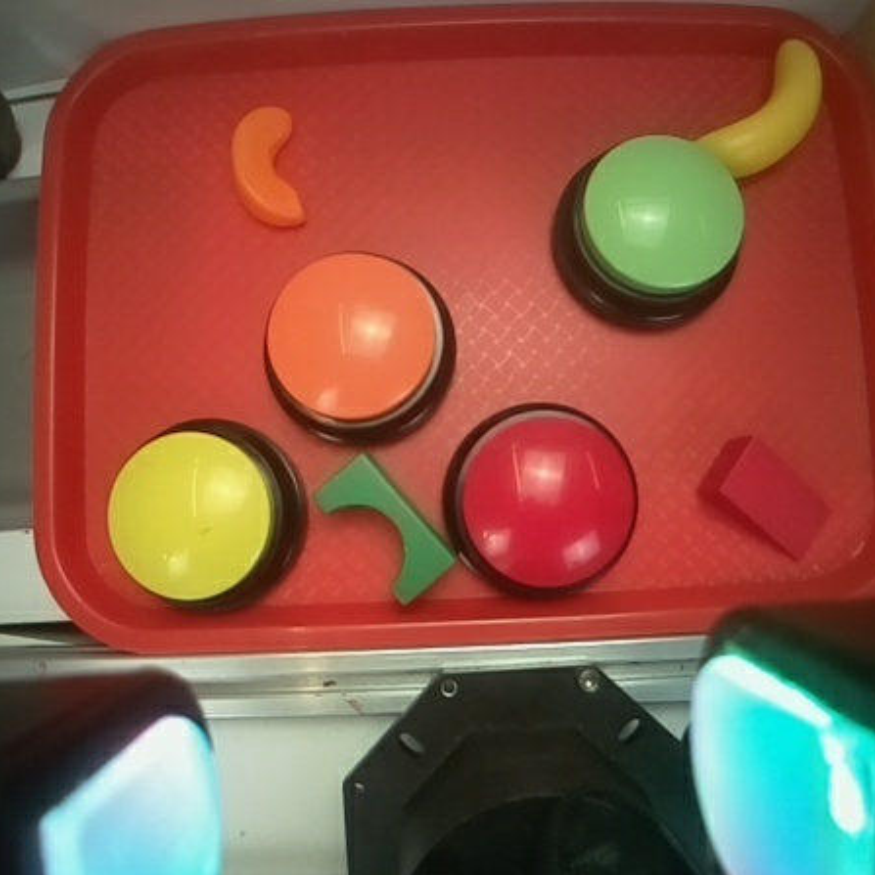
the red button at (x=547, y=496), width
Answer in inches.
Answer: 3.2 in
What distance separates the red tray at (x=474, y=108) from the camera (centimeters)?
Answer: 31.3 cm
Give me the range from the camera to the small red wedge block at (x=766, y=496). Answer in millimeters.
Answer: 293 mm
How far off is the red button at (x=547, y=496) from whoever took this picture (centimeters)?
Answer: 27.0 cm
